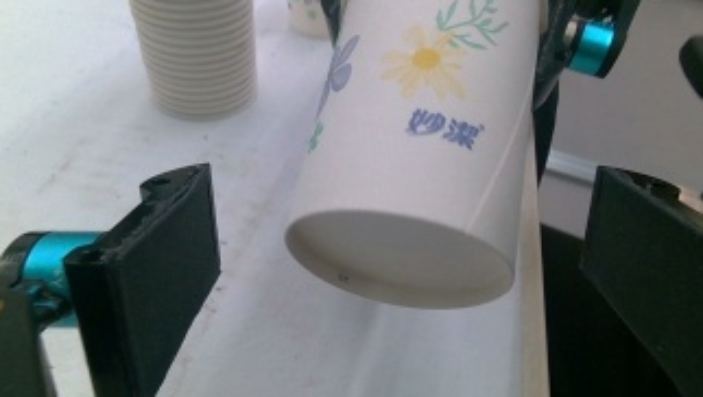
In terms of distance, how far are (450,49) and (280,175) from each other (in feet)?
0.62

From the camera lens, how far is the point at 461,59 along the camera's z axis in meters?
0.11

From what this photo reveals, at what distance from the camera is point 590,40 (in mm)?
140

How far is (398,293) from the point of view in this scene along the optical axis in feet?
0.41

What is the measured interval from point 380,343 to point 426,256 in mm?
121

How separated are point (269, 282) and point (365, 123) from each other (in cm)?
14.6

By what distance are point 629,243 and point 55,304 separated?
0.10m

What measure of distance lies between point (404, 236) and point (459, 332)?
139 millimetres

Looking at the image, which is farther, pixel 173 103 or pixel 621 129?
pixel 621 129

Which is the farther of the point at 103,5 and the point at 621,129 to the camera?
the point at 621,129

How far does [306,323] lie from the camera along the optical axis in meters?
0.22

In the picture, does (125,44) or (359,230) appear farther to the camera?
(125,44)

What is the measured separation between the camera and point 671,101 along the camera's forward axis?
55.36 inches

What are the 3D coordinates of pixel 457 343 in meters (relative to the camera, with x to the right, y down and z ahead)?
(0.049, 0.067, 0.219)

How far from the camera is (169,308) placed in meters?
0.08

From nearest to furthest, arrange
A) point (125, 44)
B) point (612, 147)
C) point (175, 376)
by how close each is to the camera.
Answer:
1. point (175, 376)
2. point (125, 44)
3. point (612, 147)

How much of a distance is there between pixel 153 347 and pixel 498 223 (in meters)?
0.07

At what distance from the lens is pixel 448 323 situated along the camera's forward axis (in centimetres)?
22.6

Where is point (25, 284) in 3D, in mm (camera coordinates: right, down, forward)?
(-50, 13, 73)

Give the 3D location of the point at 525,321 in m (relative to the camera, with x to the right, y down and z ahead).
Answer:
(0.084, 0.060, 0.230)

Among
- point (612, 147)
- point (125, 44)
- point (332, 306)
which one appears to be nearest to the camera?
point (332, 306)

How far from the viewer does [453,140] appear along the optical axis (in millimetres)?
101

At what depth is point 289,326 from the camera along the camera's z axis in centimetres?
21.7
